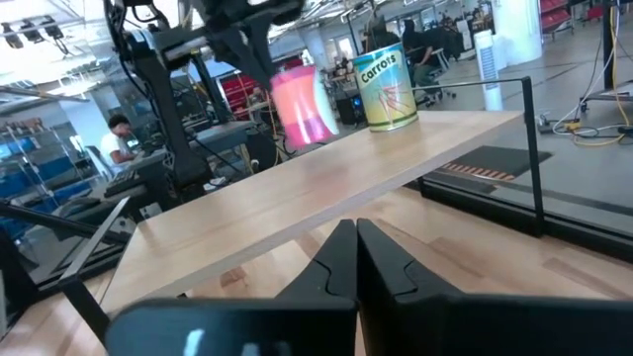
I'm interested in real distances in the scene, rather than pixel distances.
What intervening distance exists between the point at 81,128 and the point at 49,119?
0.318 meters

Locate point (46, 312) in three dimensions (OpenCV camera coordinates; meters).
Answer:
(-0.533, 0.262, 0.623)

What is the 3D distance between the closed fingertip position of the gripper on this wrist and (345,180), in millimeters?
203

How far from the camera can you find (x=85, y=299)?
20.3cm

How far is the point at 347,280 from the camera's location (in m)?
0.064

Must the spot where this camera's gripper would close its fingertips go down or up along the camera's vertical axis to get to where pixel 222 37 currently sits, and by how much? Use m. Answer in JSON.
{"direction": "up", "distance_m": 0.180}

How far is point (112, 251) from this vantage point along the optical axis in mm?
732

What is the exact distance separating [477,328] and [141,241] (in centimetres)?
35.8

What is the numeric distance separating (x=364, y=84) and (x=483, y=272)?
26.2cm

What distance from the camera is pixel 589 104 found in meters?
3.103

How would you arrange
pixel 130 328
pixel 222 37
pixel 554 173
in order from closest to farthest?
pixel 130 328 → pixel 222 37 → pixel 554 173

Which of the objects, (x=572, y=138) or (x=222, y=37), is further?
(x=572, y=138)

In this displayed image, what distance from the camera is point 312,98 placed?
1.231 ft

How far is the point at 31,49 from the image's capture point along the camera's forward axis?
3.380 metres

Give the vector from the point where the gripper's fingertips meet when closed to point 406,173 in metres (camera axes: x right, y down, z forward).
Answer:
(0.070, -0.024, 0.182)

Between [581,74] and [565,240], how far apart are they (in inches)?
178.19

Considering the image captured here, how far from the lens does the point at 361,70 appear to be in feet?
1.348

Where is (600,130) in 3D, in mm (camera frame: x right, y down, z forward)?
(2342, -414, 2620)

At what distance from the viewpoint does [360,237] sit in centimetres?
8.8

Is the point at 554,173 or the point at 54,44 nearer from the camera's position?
the point at 554,173

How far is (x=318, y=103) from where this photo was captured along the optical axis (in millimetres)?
380

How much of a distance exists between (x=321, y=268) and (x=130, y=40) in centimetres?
62.7

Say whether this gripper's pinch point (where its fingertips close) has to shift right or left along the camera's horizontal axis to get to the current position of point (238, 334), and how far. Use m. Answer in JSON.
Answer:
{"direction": "left", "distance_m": 0.019}

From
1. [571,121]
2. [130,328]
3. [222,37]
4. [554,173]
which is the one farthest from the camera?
[571,121]

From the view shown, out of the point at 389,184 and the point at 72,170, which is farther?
the point at 72,170

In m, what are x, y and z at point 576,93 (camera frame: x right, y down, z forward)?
(2.636, -0.884, 3.230)

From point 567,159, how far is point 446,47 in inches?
92.15
